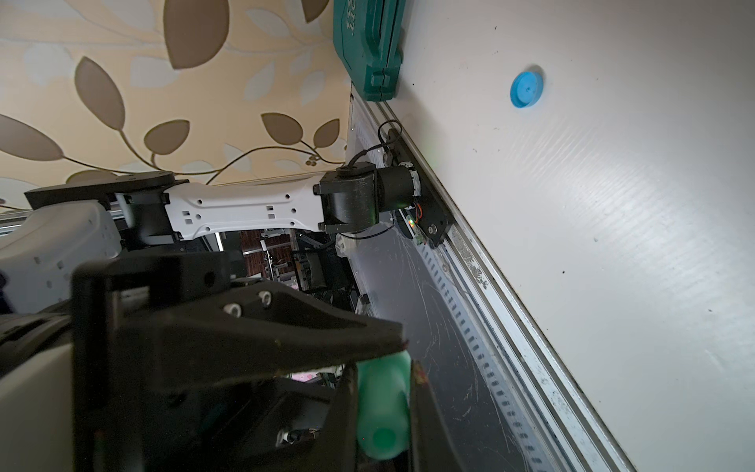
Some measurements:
What depth would a depth sensor at the camera report for the blue cap (centimetres)? Just the number.
21.2
Give the 3D distance separating the blue cap at (525,89) and the stamp at (384,404). (Unit: centimetres) Just the number.
23.3
1 cm: is the blue cap wider than that? Return a boolean.
True
i need the depth for the stamp
(Unit: centimetres) Just the number.
8.2
